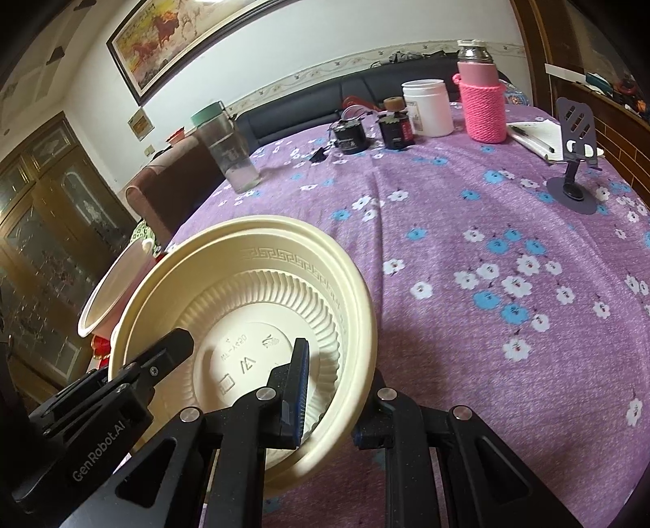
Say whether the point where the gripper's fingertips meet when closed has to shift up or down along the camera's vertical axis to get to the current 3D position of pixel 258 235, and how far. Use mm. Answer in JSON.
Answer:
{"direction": "up", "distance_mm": 62}

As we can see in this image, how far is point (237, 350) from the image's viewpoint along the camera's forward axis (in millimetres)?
144

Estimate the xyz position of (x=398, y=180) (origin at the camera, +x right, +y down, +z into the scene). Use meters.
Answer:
(0.106, -0.136, 0.310)

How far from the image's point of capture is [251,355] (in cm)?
14.0

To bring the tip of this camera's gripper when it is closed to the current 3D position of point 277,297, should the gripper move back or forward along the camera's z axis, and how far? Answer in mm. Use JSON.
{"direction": "forward", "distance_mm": 23}

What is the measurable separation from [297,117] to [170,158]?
82.8cm

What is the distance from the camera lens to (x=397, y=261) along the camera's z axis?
8.87 inches

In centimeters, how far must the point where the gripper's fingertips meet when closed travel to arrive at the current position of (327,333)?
0.9

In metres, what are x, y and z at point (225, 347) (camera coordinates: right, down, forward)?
(-0.061, 0.042, 0.147)

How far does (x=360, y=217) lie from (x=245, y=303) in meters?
0.18

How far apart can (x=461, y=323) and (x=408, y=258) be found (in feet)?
0.27

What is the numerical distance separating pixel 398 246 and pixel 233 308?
6.51 inches

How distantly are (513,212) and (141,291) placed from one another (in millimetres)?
342

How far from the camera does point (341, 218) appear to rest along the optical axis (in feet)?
0.99

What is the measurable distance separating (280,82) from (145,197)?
1.19 m

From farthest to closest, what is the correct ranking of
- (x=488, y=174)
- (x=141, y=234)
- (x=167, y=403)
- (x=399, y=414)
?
(x=141, y=234) > (x=488, y=174) > (x=167, y=403) > (x=399, y=414)

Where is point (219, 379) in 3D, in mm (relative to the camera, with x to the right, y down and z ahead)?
(-63, 62, 138)

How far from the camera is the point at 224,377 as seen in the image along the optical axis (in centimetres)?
13.7

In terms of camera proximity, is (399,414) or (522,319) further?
(522,319)

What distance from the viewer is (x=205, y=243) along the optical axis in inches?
5.63

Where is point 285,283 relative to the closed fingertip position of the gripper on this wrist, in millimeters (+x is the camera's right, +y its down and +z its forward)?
(-22, -35, 19)

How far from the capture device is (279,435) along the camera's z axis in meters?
0.06

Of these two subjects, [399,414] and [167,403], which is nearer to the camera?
[399,414]

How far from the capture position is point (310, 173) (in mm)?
432

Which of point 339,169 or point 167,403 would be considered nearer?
point 167,403

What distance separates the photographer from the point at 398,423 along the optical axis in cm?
6.3

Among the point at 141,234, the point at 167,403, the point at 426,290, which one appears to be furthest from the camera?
the point at 141,234
